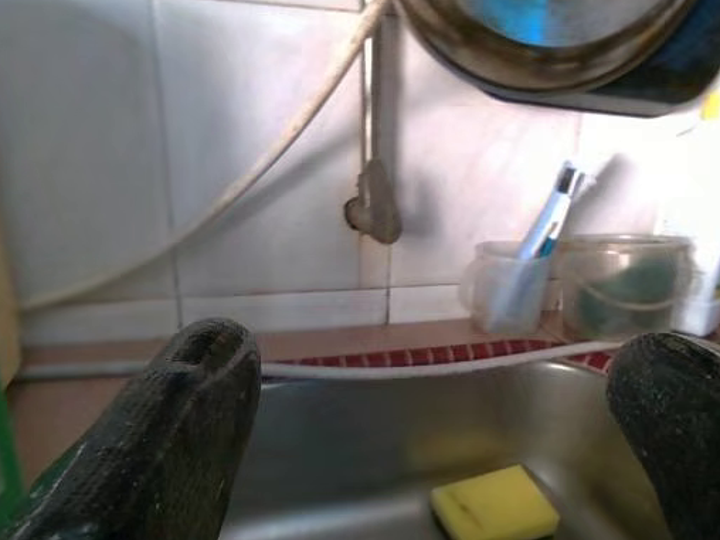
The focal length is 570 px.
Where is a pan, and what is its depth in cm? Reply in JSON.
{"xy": [564, 27], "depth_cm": 44.1}
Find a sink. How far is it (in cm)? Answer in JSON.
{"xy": [335, 481], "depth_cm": 49.4}
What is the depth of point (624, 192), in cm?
59.8
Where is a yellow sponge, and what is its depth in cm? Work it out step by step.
Pixel: (493, 510)
Edges: (440, 528), (545, 496)
Size in pixels = sqrt((545 - 440)^2 + (528 - 496)^2) = 110 px
Physical size: about 10.0 cm
Distance = focal length * physical size / size in pixels = 570 * 10.0 / 110 = 51.8 cm
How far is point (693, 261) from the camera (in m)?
0.55
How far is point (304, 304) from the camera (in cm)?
53.1
